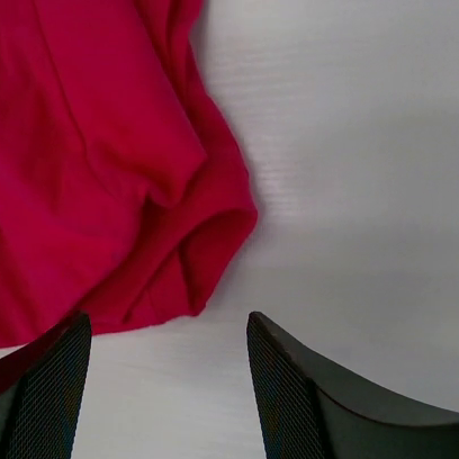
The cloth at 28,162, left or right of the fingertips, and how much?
Left 2.6 in.
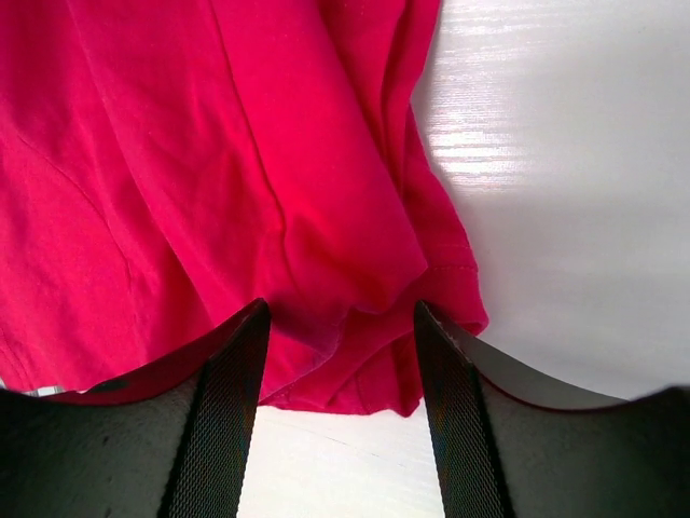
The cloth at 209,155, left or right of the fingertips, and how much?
Left 2.1 in.
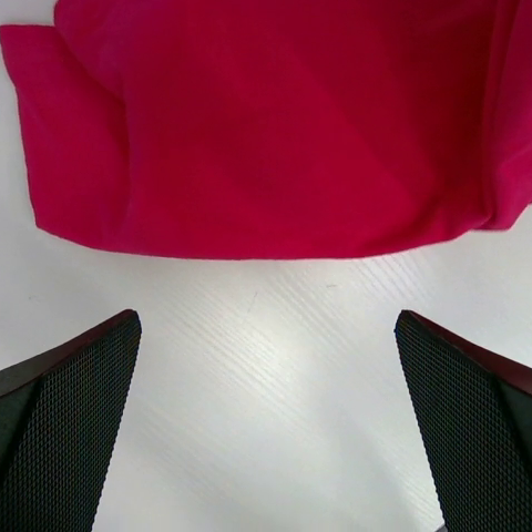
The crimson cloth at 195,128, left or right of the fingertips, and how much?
Left 1.7 in.
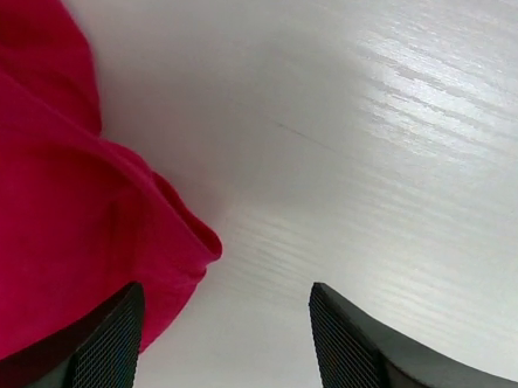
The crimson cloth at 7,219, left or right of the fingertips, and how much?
Left 3.0 in.
